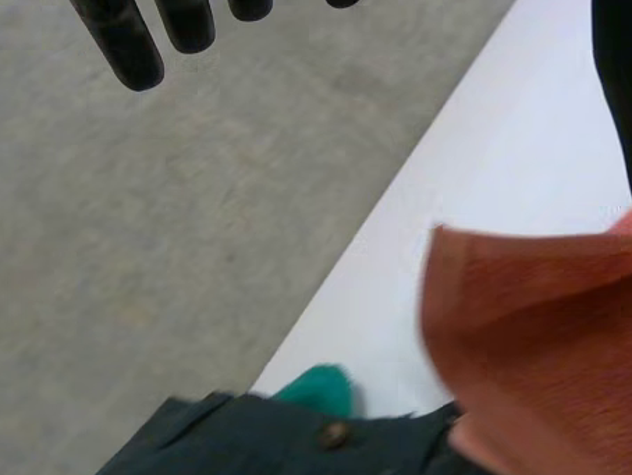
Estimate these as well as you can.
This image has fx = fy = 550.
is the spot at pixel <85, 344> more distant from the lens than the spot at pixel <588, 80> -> Yes
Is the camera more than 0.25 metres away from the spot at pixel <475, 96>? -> Yes
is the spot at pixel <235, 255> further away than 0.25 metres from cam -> Yes
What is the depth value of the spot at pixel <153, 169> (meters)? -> ~0.570 metres
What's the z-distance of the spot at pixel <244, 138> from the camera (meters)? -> ~0.589 metres
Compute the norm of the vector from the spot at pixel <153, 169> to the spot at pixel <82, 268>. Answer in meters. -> ~0.121 metres
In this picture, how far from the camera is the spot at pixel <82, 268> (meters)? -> ~0.565 metres
